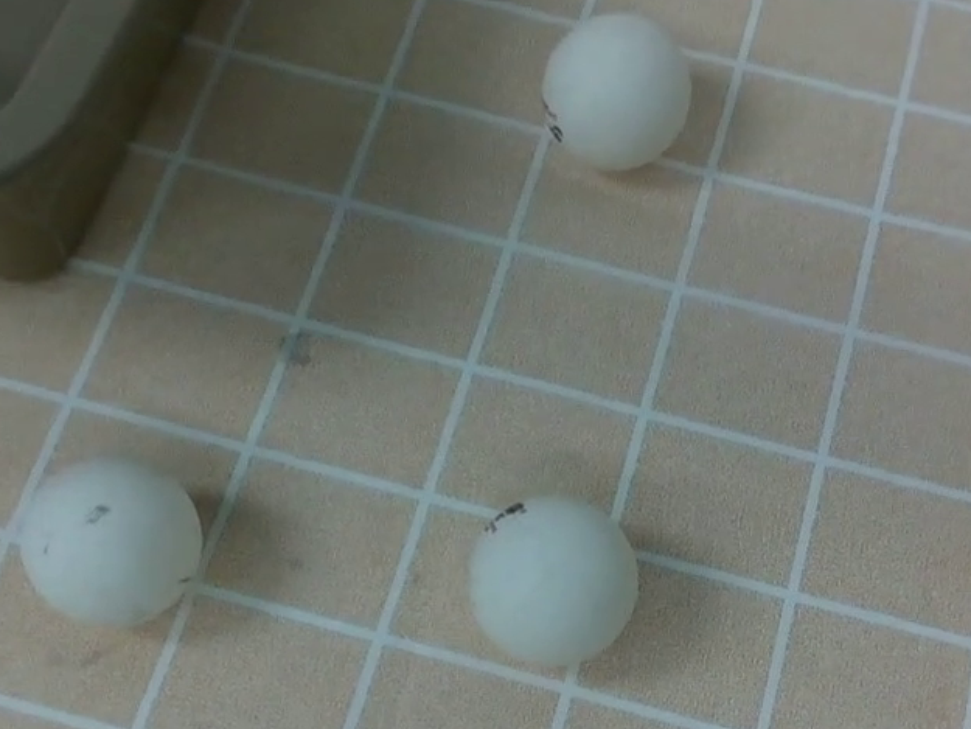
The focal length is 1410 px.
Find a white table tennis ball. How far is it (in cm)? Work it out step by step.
Pixel: (614, 80)
Edges: (542, 91), (690, 91)
Size in pixels = 690 − 542 = 148 px
Actual size ≈ 3.9 cm
Distance = focal length × actual size ÷ size in pixels = 1410 × 3.9 ÷ 148 = 37.2 cm
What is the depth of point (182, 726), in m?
0.333
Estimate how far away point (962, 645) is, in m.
0.350
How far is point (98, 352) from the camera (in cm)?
36.9
